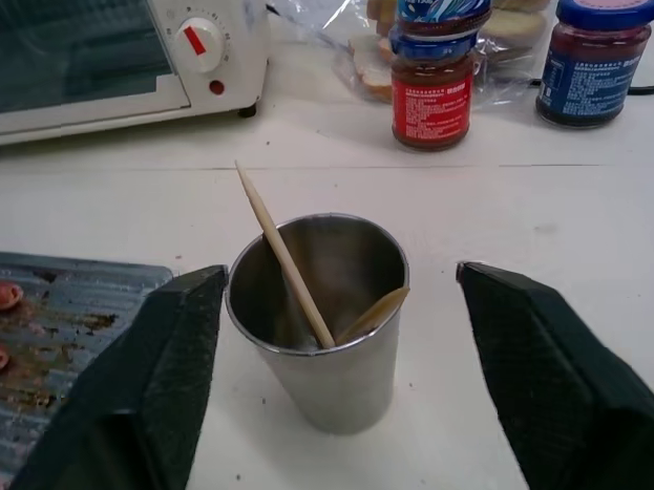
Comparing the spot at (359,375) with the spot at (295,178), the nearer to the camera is the spot at (359,375).
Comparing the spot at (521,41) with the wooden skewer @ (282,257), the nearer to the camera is the wooden skewer @ (282,257).
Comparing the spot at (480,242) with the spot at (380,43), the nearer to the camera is the spot at (480,242).
